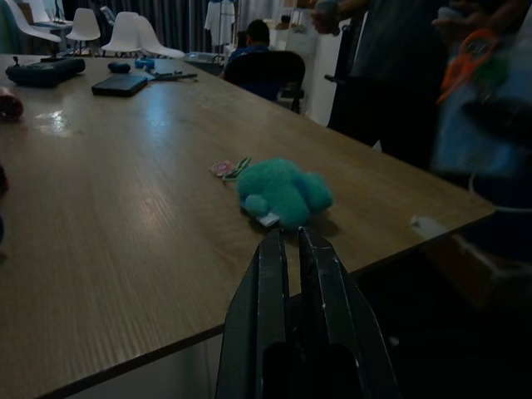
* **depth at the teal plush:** 31.8 cm
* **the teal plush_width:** 9.9 cm
